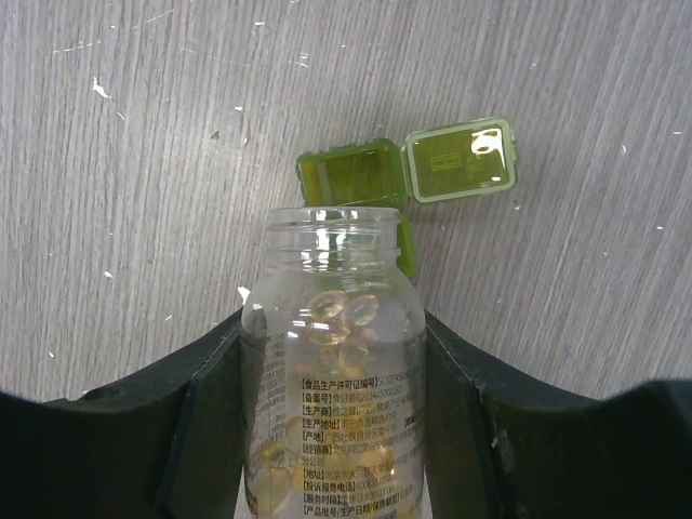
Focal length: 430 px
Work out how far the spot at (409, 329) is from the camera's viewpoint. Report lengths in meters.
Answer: 0.108
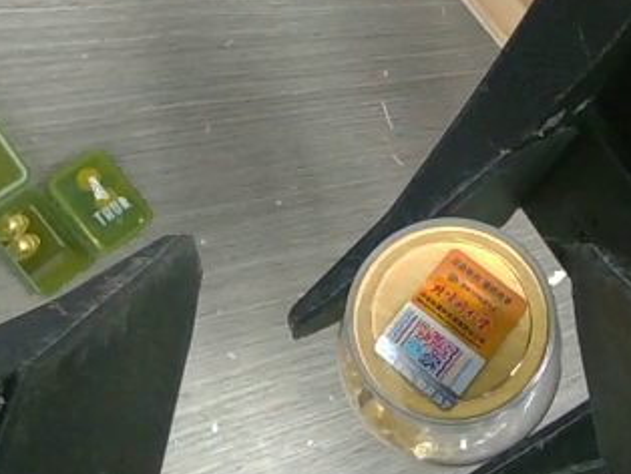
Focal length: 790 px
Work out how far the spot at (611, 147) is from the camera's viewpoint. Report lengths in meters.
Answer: 0.183
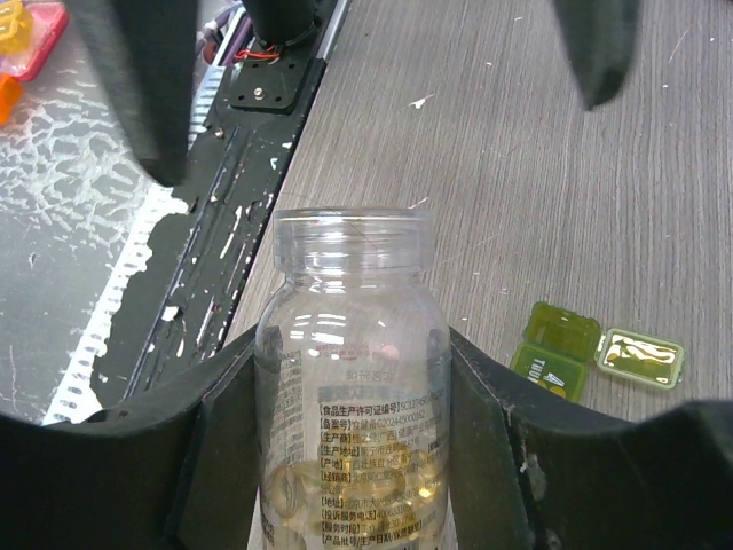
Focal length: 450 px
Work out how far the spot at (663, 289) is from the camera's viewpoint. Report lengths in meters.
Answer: 0.287
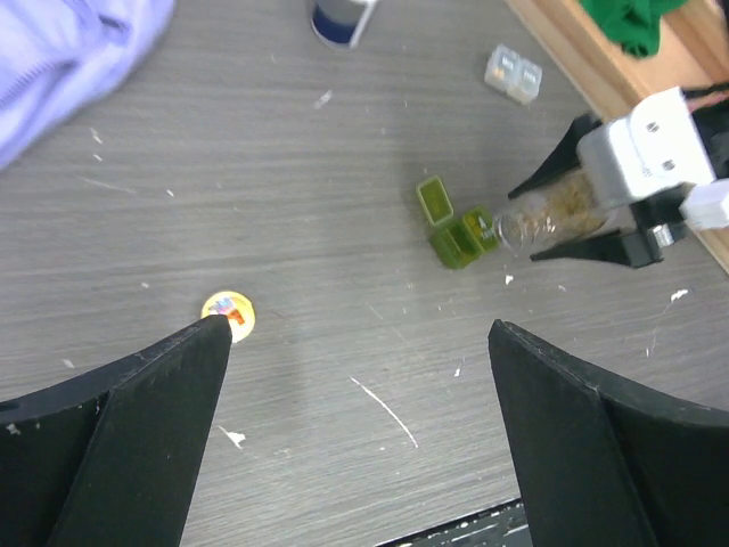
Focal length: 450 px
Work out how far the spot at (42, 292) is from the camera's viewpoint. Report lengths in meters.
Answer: 0.295
